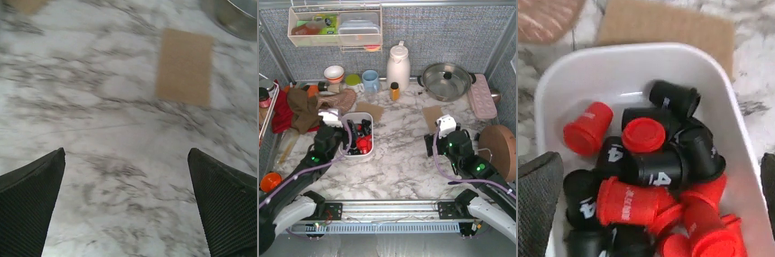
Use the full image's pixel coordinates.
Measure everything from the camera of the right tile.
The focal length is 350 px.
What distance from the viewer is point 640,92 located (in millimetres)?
353

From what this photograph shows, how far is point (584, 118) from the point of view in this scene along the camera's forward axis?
30.9 centimetres

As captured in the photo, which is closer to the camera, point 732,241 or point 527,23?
point 732,241

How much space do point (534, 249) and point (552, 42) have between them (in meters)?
0.29

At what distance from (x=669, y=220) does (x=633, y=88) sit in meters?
0.14

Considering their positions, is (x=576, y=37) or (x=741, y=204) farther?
(x=576, y=37)

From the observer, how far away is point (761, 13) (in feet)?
1.41

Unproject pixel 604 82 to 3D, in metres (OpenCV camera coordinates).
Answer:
(-0.039, -0.044, 0.335)

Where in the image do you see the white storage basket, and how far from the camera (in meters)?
(601, 67), 0.316 meters

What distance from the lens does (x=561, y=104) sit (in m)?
0.32

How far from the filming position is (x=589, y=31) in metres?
0.39

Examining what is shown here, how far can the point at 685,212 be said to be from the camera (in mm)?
280

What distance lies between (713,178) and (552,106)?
14.8cm

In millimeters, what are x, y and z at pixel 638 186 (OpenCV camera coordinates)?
(-6, 44, 272)

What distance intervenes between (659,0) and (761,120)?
0.613 feet

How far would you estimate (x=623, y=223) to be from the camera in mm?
266

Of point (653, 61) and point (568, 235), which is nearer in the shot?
point (568, 235)

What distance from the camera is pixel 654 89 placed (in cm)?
33.7
